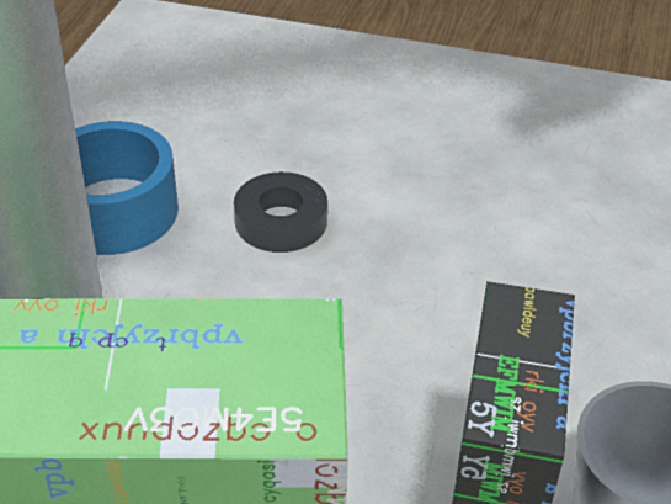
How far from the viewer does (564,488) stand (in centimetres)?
62.5

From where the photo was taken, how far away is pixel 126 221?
29.24 inches

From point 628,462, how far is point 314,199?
0.296m

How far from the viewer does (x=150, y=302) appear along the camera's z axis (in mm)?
329

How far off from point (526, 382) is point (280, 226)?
33.4cm

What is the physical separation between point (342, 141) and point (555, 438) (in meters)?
0.465

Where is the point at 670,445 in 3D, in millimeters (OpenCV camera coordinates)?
(176, 102, 578)

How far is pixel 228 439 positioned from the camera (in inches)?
11.50

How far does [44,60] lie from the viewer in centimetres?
35.7

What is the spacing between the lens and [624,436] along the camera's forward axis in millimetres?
581

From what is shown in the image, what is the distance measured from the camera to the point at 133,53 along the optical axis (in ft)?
3.121

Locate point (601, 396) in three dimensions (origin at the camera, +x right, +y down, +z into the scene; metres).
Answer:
(0.134, 0.073, 0.555)

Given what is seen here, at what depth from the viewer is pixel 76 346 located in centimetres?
31.5

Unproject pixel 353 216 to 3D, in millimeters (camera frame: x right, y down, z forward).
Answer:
(13, -26, 795)

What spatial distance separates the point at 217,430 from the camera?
29.4cm
